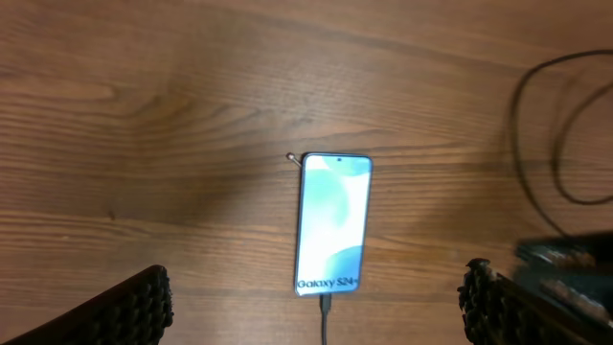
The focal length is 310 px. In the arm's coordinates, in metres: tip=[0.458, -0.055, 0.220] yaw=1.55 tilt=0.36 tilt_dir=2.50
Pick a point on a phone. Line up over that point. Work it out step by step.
Phone: pixel (337, 172)
Going straight down, the gripper lands at: (256, 169)
Error right in the image ≈ 0.082 m
Error up in the image ≈ -0.003 m
Image right, in the arm's axes = (cos(yaw), sin(yaw)) = (cos(1.55), sin(1.55)) = (0.021, 1.000)
Image up, in the arm's axes = (-sin(yaw), cos(yaw)) = (-1.000, 0.021)
Move = error right * image right + error up * image up = 0.082 * (0.021, 1.000) + (-0.003) * (-1.000, 0.021) = (0.005, 0.082) m
Target = tip + move = (0.458, -0.055) + (0.005, 0.082) = (0.463, 0.027) m
Length of the move = sqrt(0.005^2 + 0.082^2) = 0.082 m
Lined up before the move (within 0.02 m)? 0.082 >= 0.02, so no
